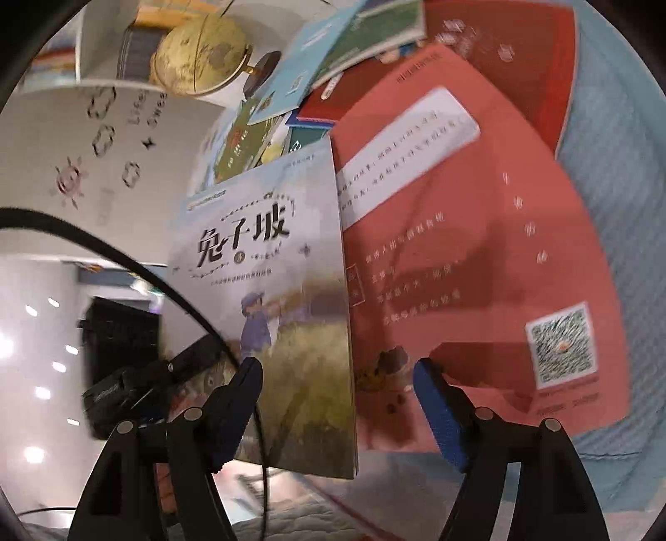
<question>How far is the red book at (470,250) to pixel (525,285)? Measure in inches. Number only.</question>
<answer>1.2</answer>
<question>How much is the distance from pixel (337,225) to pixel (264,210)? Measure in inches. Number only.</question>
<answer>2.6</answer>
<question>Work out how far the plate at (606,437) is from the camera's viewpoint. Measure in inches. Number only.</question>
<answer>Not in this picture.</answer>
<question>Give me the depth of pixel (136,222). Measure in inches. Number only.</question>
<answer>49.7</answer>
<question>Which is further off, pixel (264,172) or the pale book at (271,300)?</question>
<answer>pixel (264,172)</answer>
